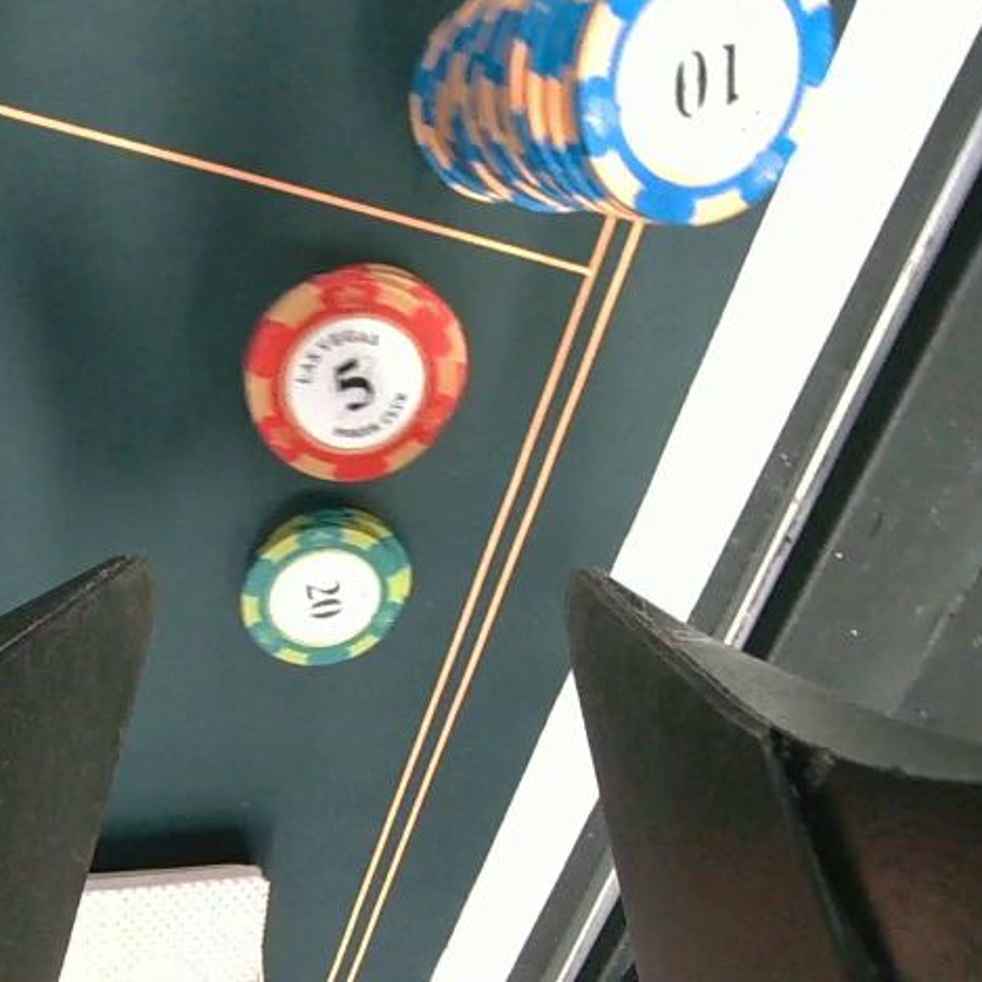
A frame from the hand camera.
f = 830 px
Q1. If you rotated the image a half turn, which side of the cards located at 168,930 would the single green chip located at 325,587 be on, left or right? Format: JSON
A1. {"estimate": "left"}

Q2. If a detector's box for the single green chip located at 325,587 landed squarely on the cards located at 168,930, is the box displaced to the right or left of where it belongs? Format: JSON
A2. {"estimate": "left"}

Q3. If the screen darkens row by row starting at the bottom, which of the single green chip located at 325,587 or the cards located at 168,930 goes dark first? Format: JSON
A3. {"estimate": "the cards"}

Q4. If the robot must leave behind whichever item appears nearer the bottom of the photo, which of the cards located at 168,930 or the single green chip located at 325,587 does it take? Format: JSON
A4. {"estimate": "the single green chip"}

